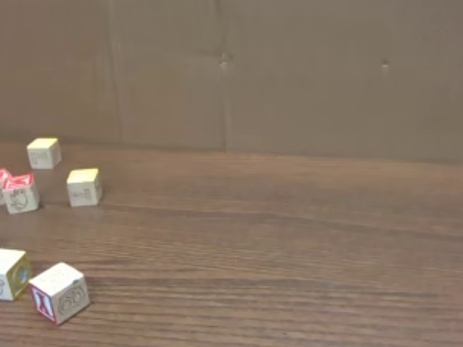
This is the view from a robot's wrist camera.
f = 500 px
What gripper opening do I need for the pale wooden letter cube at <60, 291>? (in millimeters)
~41 millimeters.

